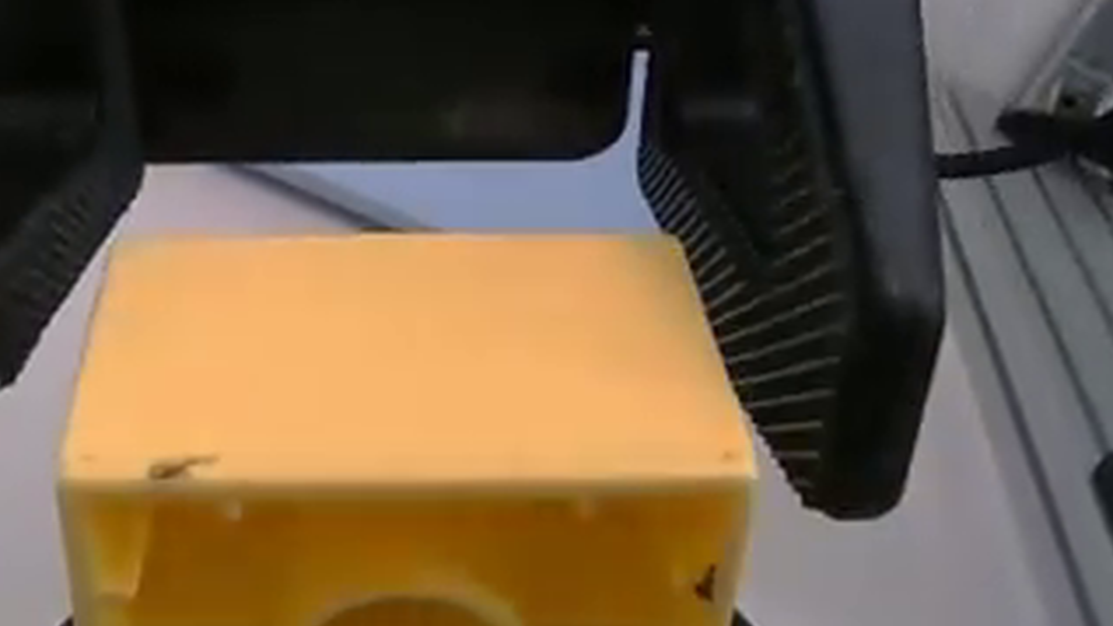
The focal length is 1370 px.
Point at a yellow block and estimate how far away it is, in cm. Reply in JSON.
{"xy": [414, 358], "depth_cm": 7.2}
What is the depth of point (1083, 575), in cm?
50.6
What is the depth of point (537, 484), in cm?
6.4
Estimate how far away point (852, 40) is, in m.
0.074
